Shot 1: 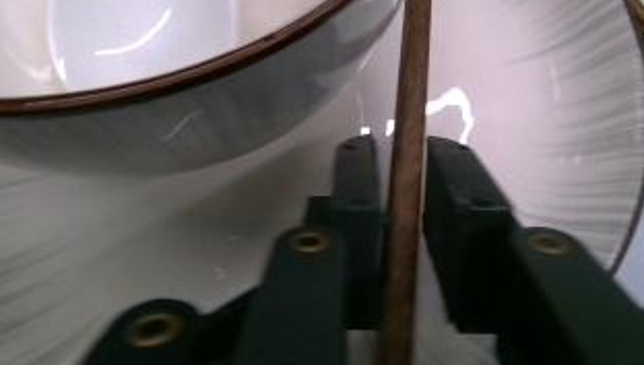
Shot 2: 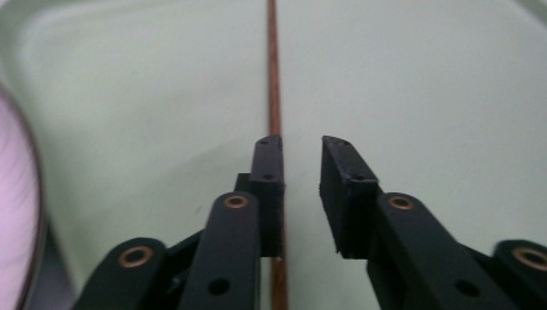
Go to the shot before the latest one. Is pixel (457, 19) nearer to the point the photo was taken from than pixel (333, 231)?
No.

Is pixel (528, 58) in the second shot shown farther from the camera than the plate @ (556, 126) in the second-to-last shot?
Yes.

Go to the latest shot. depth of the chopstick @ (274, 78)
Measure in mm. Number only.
160

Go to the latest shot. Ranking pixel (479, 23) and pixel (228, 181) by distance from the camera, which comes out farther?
pixel (479, 23)

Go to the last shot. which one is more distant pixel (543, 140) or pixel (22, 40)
pixel (543, 140)

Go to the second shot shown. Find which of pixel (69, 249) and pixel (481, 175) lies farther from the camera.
pixel (481, 175)

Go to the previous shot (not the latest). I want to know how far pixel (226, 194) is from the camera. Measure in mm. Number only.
123

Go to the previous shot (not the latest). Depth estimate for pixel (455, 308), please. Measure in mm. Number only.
77

